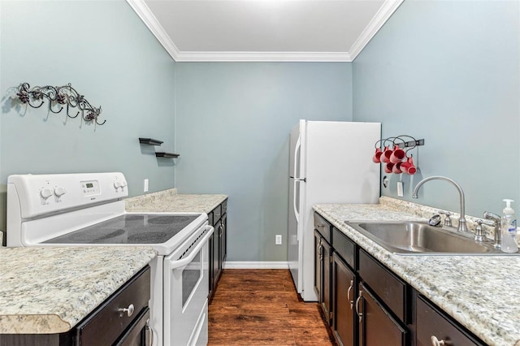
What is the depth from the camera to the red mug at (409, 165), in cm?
175.7
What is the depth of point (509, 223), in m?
0.969
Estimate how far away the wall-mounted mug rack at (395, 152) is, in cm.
185.4
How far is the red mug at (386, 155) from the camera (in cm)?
190.4
